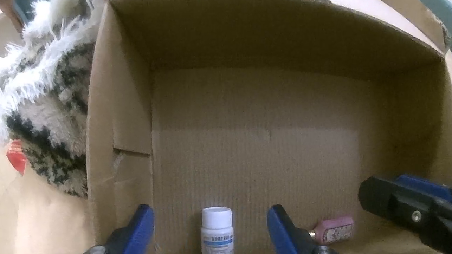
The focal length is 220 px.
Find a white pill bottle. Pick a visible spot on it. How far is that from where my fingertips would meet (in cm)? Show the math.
Where the fingertips would meet: at (210, 206), depth ≈ 13.1 cm
White pill bottle: at (217, 236), depth ≈ 16.5 cm
Forward = object depth − fingertip depth = 16.5 − 13.1 = 3.4 cm
Right of the fingertips ≈ 0.5 cm
Down from the fingertips ≈ 3.5 cm
Total distance = √(forward² + right² + down²) = √(3.4² + 0.5² + 3.5²) = 4.9 cm
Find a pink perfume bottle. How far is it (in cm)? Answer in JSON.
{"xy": [334, 229], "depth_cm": 17.5}
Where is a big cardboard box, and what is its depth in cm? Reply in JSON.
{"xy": [121, 108], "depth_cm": 12.2}
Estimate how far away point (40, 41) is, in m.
0.180
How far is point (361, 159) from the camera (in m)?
0.192
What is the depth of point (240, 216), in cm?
18.6
